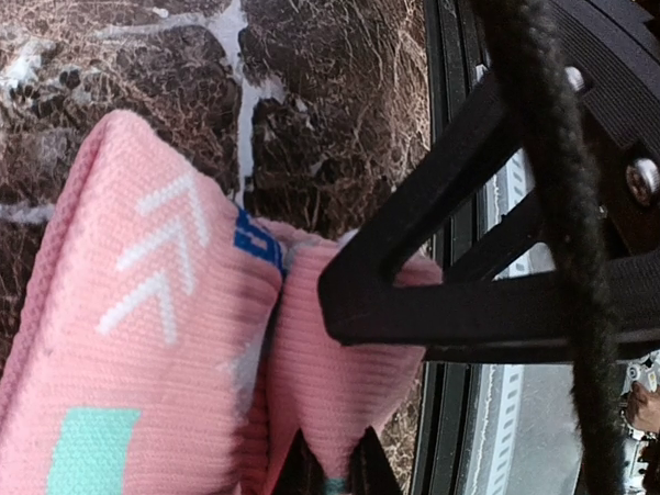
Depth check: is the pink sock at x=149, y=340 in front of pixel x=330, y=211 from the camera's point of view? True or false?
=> True.
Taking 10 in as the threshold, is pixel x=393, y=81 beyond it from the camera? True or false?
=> False.
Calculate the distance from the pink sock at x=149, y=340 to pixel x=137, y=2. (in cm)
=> 9.6 cm.
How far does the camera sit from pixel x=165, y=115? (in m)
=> 0.093 m.
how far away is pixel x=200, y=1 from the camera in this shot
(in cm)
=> 10.0 cm.
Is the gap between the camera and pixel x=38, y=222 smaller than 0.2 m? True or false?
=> True.
